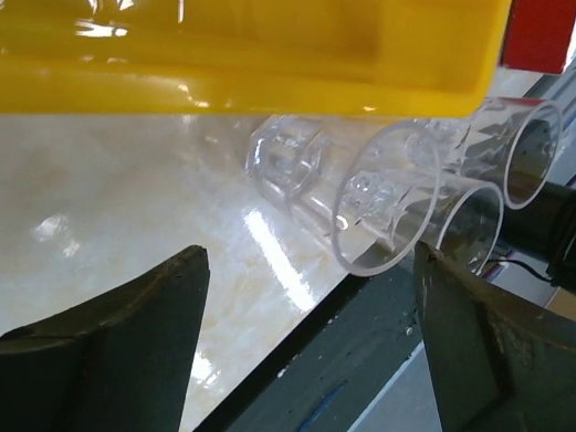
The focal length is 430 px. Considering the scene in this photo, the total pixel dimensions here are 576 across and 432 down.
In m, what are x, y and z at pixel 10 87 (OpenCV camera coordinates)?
(-0.056, -0.026, 0.088)

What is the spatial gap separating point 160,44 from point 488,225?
191mm

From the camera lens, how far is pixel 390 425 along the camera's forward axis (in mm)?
404

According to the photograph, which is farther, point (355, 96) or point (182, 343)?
point (355, 96)

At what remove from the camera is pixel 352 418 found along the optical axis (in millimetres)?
350

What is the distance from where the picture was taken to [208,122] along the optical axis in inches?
7.34

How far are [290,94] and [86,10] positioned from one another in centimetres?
7.4

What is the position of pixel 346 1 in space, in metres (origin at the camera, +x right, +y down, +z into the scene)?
(0.028, -0.104, 0.204)

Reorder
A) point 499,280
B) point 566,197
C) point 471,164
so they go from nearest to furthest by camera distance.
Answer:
point 471,164 → point 566,197 → point 499,280

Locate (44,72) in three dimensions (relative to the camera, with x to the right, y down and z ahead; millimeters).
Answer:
(-51, -30, 91)

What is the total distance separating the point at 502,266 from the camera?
43.7 cm

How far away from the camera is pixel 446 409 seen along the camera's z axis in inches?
4.45

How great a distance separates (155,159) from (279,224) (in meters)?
0.080

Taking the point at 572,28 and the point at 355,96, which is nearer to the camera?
the point at 355,96

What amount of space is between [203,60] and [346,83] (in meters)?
0.059

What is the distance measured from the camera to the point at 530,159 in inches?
10.00

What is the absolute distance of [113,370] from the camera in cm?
8.2

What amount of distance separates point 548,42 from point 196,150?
0.844 ft

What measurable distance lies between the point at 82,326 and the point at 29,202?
9.5 cm

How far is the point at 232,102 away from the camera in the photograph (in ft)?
0.394

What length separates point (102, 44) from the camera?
0.145m

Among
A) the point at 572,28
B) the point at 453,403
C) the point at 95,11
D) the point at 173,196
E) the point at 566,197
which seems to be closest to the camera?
the point at 453,403

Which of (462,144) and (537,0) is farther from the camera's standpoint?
(537,0)
